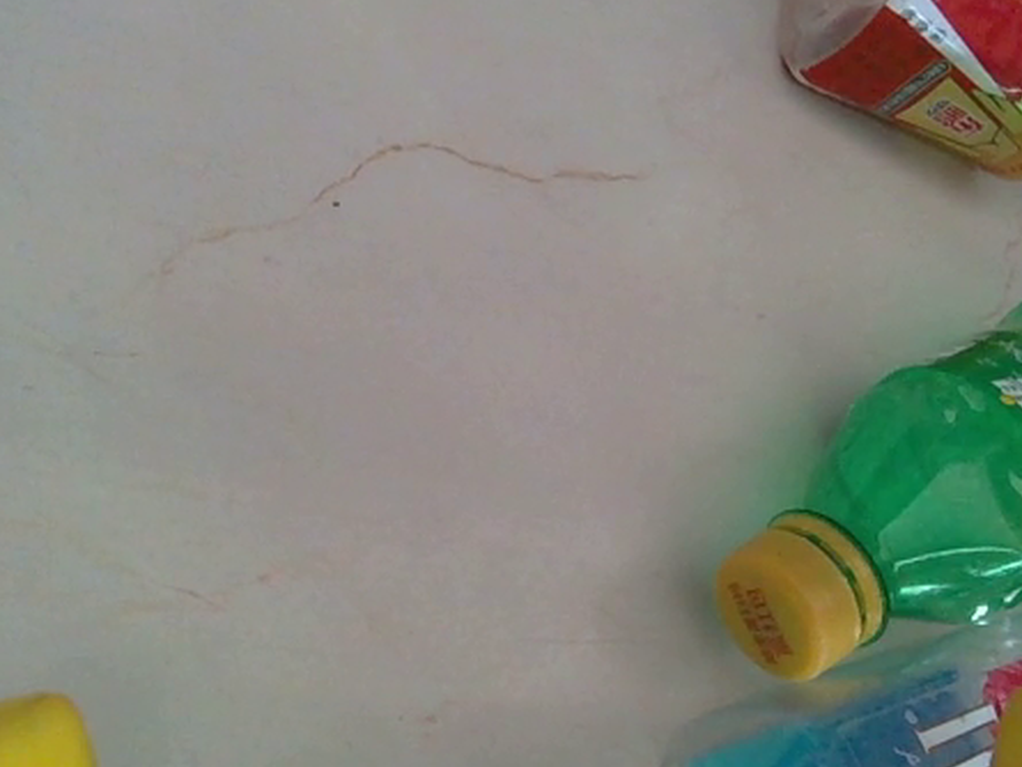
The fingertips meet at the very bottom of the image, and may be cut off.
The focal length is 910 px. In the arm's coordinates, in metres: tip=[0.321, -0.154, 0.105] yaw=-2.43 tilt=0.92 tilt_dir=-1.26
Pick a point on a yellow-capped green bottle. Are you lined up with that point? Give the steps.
Yellow-capped green bottle: pixel (1007, 462)
Going straight down, the gripper lands at: (323, 745)
Gap right in the picture ≈ 0.127 m
Gap up in the picture ≈ 0.054 m
Picture right, in the arm's axes = (cos(yaw), sin(yaw)) = (cos(-2.43), sin(-2.43)) = (-0.757, -0.653)
Picture up, in the arm's axes = (-sin(yaw), cos(yaw)) = (0.653, -0.757)
Move = gap right * picture right + gap up * picture up = 0.127 * (-0.757, -0.653) + 0.054 * (0.653, -0.757) = (-0.061, -0.124) m
Goal = tip + move = (0.321, -0.154) + (-0.061, -0.124) = (0.260, -0.278) m
Length of the move = sqrt((-0.061)^2 + (-0.124)^2) = 0.138 m
Lined up (within 0.02 m)? 0.138 >= 0.02, so no
